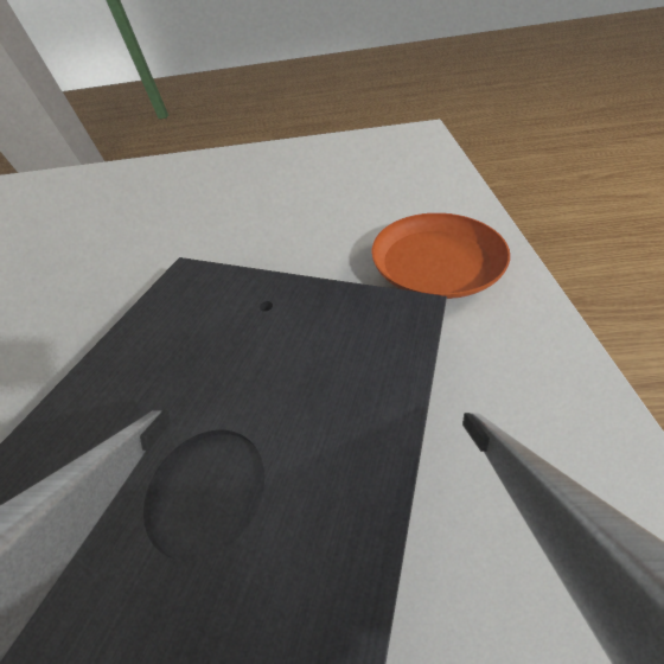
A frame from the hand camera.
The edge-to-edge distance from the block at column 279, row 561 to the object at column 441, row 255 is 0.4 inches.
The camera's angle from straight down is 40°.
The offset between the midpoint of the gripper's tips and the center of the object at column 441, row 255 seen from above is 5.9 inches.
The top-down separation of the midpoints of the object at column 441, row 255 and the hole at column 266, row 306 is 4.7 inches.
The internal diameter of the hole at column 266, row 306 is 0.3 inches.
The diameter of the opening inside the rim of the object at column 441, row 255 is 3.4 inches.
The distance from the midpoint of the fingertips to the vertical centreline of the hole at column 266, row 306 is 3.3 inches.
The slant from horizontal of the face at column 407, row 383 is 0°.
